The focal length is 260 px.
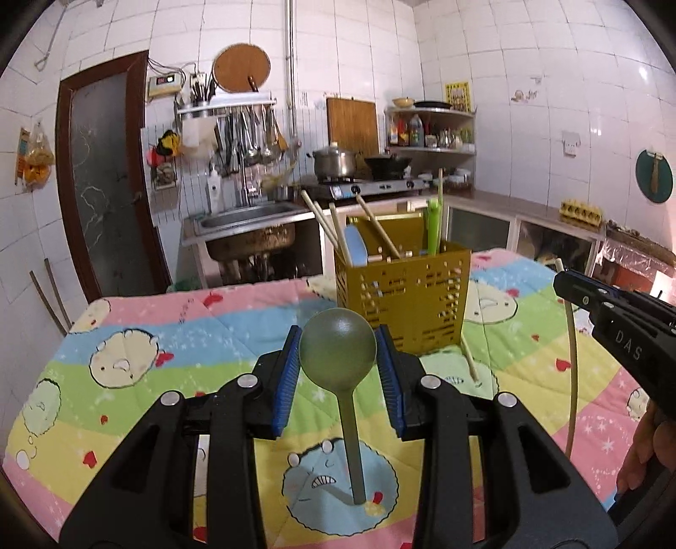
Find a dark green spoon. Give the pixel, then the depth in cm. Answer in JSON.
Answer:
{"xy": [338, 346], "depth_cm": 10.9}

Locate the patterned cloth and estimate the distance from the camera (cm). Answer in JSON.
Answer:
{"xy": [178, 338], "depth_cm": 33.9}

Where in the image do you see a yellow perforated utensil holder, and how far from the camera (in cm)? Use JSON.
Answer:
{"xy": [401, 304], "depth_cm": 27.7}

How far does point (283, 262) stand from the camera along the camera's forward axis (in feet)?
5.134

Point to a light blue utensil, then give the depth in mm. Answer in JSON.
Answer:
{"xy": [354, 248], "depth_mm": 310}

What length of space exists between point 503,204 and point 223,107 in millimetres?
1729

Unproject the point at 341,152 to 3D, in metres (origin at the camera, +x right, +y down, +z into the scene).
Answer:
(0.017, -0.629, 1.318)

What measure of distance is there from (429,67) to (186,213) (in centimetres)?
238.1

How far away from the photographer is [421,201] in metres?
1.518

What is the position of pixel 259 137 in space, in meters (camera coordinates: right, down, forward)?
(-0.464, -0.782, 1.361)

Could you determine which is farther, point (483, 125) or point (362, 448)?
point (483, 125)

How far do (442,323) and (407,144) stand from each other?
77.22 inches

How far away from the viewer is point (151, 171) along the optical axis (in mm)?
1118

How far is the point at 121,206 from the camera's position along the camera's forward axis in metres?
1.101

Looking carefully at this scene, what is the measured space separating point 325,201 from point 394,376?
129.2 centimetres

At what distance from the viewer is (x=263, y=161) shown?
1.413 metres

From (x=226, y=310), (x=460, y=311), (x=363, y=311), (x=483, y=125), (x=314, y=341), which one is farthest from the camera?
(x=483, y=125)

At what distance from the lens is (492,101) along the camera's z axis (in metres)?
1.466

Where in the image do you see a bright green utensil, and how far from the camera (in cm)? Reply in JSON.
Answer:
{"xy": [434, 228], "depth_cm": 32.8}

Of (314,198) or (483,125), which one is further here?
(483,125)

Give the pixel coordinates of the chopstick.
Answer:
[573,372]

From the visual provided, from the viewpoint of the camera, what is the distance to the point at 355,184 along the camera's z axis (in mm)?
1324

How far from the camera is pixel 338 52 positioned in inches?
56.78
